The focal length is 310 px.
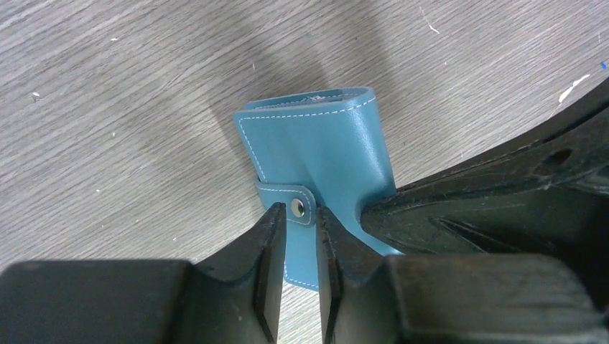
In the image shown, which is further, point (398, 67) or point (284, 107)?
point (398, 67)

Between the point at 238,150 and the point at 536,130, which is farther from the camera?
the point at 238,150

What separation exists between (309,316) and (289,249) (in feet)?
0.293

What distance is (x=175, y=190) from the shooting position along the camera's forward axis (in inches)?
6.90

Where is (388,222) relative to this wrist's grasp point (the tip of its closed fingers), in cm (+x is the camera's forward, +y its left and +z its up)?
(-2.3, -3.7, -0.2)

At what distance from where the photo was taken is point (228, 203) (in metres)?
0.186

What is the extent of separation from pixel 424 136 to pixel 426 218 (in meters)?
0.108

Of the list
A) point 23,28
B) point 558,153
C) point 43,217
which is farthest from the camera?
point 43,217

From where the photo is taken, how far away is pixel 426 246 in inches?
4.80

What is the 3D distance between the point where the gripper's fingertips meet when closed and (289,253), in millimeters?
37

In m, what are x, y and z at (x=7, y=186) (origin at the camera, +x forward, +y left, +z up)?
(0.152, 0.147, -0.006)

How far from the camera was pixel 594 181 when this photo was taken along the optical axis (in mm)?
66

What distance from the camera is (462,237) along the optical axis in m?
0.108

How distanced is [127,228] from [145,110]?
0.225 feet

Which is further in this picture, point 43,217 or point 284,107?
point 43,217

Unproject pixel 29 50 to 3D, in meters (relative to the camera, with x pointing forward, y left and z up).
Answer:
(0.137, 0.123, 0.055)

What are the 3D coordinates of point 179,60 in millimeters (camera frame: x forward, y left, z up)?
(154, 62, 57)

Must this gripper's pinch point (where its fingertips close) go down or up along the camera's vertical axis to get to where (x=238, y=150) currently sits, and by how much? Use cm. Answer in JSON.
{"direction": "up", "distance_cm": 3.1}

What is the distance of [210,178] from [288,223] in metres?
0.053

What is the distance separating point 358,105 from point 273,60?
0.230ft

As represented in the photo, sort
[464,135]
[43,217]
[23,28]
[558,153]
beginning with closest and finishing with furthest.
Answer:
[558,153] → [23,28] → [43,217] → [464,135]

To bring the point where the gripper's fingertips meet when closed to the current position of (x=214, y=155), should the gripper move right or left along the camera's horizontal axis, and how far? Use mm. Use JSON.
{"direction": "left", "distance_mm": 48}

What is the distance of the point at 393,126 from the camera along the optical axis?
198 millimetres

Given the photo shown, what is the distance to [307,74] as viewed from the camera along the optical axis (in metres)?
0.173

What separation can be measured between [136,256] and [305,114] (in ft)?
0.443

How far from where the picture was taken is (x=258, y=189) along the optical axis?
0.169 meters

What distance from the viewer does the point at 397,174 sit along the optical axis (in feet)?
0.691
